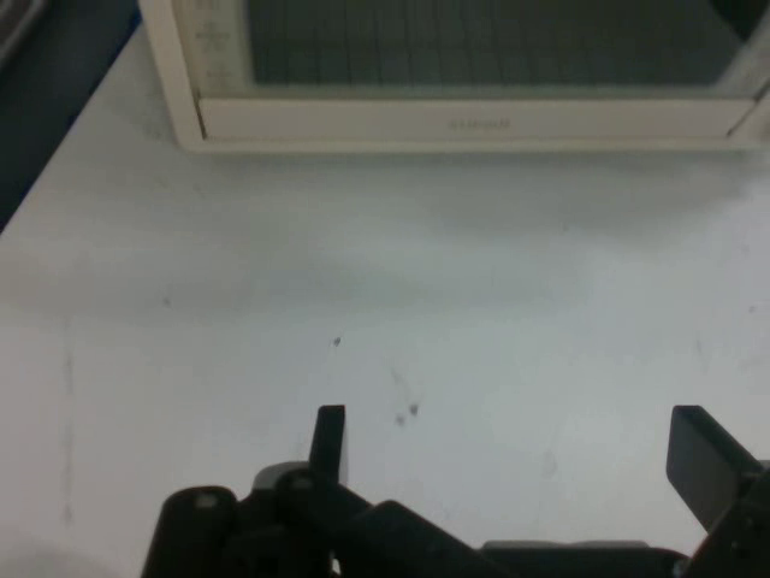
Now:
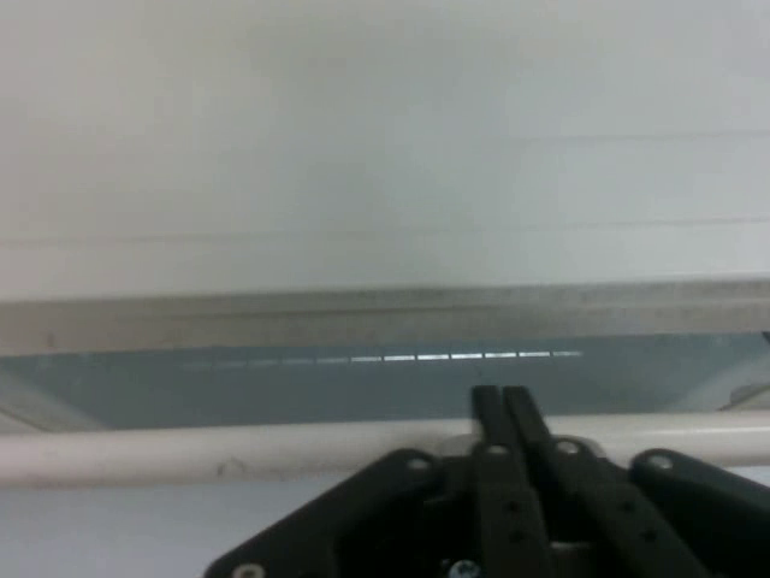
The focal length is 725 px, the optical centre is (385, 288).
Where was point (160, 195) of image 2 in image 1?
out of view
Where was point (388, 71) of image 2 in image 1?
out of view
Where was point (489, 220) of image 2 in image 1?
out of view
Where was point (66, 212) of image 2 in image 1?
out of view
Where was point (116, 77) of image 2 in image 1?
out of view
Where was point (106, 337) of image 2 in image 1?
out of view
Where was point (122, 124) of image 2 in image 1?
out of view
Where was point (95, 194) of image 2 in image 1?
out of view
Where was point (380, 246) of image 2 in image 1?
out of view
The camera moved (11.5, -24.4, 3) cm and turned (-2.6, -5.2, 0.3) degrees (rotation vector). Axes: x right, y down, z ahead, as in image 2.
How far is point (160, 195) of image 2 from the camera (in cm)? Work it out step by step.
In image 1: out of view, so can't triangulate
Estimated depth ≈ 25.9 cm
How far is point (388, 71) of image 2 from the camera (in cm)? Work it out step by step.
In image 1: out of view, so can't triangulate
Estimated depth ≈ 27.1 cm
